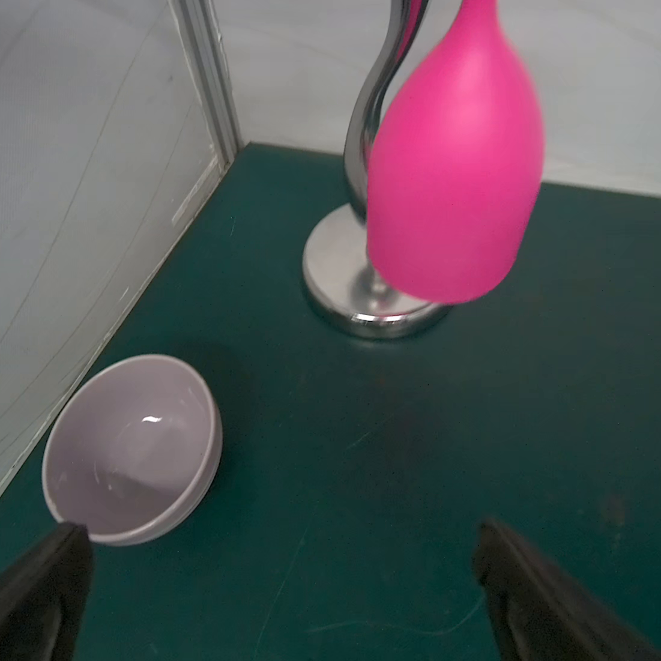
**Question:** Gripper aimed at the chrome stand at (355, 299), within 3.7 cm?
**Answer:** No.

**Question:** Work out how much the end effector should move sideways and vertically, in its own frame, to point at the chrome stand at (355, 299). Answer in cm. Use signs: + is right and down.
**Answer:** 6.2, 5.4

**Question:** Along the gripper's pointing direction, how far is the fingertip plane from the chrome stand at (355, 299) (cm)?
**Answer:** 25.3

